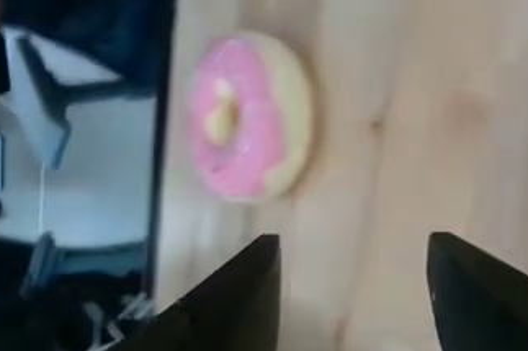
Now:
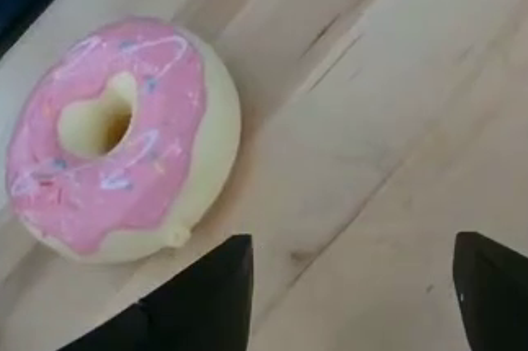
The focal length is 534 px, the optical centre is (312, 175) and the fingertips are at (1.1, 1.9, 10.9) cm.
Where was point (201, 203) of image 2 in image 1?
[303, 131]
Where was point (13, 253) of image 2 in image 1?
[238, 212]
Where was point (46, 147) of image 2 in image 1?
[208, 149]
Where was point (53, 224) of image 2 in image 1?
[233, 189]
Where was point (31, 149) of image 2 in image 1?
[202, 152]
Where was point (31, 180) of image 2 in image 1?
[211, 172]
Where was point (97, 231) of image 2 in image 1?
[255, 179]
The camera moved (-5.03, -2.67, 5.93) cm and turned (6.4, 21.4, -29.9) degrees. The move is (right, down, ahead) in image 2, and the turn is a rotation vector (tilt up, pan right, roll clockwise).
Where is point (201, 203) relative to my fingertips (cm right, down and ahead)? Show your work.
In image 1: (303, 131)
Lens distortion: small
With the camera's turn undone = (303, 131) rotated by (-6.4, -21.4, 29.9) degrees = (112, 135)
Parallax in x = 112 − 201 = -89 px
Pixels from centre = 112 − 312 = -200 px
Depth = (focal length × move right − pixels from centre × move ahead) ÷ parallax = (534 × (-5.03) − (-200) × 5.93) ÷ (-89) = (-2686.02 − (-1186)) ÷ (-89) = -1500.02 ÷ (-89) = 16.9 cm
Right of the camera = (x − centre x) × depth ÷ focal length = (201 − 312) × 16.9 ÷ 534 = -3.5 cm
Down from the camera = (y − centre y) × depth ÷ focal length = (203 − 175) × 16.9 ÷ 534 = 0.9 cm
From the fingertips = (right, down, depth) − fingertips = (-3.5, 0.9, 16.9) − (1.1, 1.9, 10.9) = (-4.6, -1.0, 6.0) cm
Is that point where the fingertips would close? no
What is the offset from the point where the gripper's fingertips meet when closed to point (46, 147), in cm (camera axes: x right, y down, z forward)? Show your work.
In image 1: (208, 149)
Lens distortion: small
With the camera's turn undone = (208, 149) rotated by (-6.4, -21.4, 29.9) degrees = (1, 95)
Parallax in y = 95 − 147 = -52 px
Pixels from centre = 95 − 175 = -80 px
Depth = (focal length × move down − pixels from centre × move ahead) ÷ parallax = (534 × (-2.67) − (-80) × 5.93) ÷ (-52) = (-1425.78 − (-474.4)) ÷ (-52) = -951.38 ÷ (-52) = 18.3 cm
Right of the camera = (x − centre x) × depth ÷ focal length = (46 − 312) × 18.3 ÷ 534 = -9.1 cm
Down from the camera = (y − centre y) × depth ÷ focal length = (147 − 175) × 18.3 ÷ 534 = -1.0 cm
From the fingertips = (right, down, depth) − fingertips = (-9.1, -1.0, 18.3) − (1.1, 1.9, 10.9) = (-10.2, -2.9, 7.4) cm
Is that point where the fingertips would close? no
